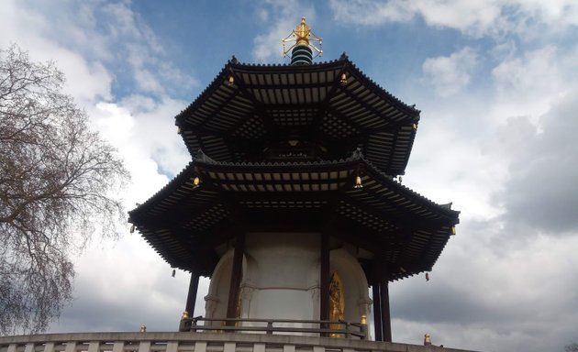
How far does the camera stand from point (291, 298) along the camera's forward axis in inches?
642

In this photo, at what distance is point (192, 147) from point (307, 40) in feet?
28.6

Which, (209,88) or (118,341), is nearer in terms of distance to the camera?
(118,341)

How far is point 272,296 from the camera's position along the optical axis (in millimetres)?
16469

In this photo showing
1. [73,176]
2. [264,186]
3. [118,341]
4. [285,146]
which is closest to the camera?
[118,341]

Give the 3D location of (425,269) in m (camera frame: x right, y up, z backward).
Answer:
(6.66, -4.60, -21.70)

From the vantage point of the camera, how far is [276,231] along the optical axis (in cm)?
1694

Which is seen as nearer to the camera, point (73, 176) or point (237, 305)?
point (73, 176)

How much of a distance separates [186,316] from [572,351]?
51198mm

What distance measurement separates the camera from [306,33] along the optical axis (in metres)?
24.0

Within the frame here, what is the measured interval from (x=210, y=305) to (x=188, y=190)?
5287 mm

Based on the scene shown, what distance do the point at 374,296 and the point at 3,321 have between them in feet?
48.0

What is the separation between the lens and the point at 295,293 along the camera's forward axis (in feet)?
53.7

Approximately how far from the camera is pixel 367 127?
18.9 metres

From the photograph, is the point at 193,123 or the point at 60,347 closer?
the point at 60,347

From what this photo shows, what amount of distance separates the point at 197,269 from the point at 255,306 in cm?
494

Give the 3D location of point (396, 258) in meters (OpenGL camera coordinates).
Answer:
(5.03, -3.87, -20.70)

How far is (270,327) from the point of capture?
12023 mm

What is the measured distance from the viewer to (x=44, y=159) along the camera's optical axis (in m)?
11.7

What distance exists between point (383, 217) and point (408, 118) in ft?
14.1

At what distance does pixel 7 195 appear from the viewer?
431 inches

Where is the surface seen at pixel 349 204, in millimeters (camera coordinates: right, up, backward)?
(2198, -1057, -16234)

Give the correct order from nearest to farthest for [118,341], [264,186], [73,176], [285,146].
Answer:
[118,341]
[73,176]
[264,186]
[285,146]
